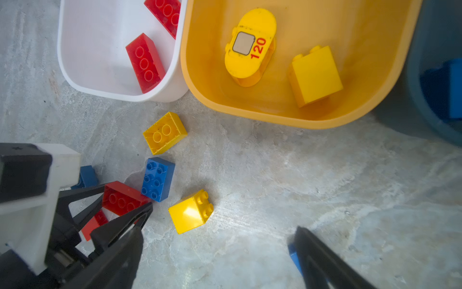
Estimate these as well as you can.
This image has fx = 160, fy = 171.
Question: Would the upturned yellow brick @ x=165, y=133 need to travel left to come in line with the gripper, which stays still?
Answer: no

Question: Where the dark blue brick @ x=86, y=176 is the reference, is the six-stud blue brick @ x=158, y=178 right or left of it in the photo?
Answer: right

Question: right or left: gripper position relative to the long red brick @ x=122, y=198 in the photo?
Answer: right

